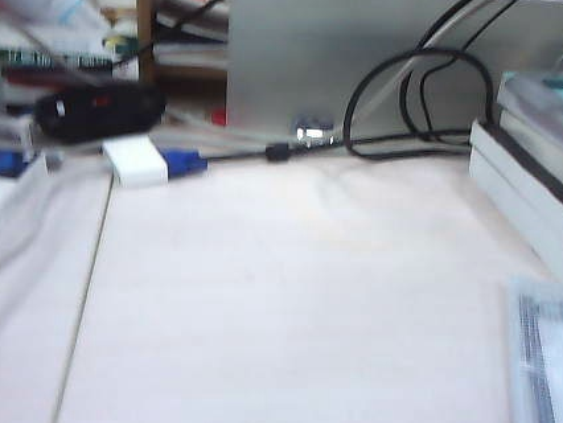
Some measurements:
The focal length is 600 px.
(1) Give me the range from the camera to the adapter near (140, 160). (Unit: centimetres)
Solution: 49.0 centimetres
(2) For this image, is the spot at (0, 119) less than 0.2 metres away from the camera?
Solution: No
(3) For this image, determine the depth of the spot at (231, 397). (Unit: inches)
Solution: 11.7 inches
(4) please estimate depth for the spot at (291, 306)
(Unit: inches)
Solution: 14.3 inches
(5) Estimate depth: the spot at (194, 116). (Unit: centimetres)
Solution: 59.9 centimetres
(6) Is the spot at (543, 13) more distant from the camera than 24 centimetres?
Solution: Yes
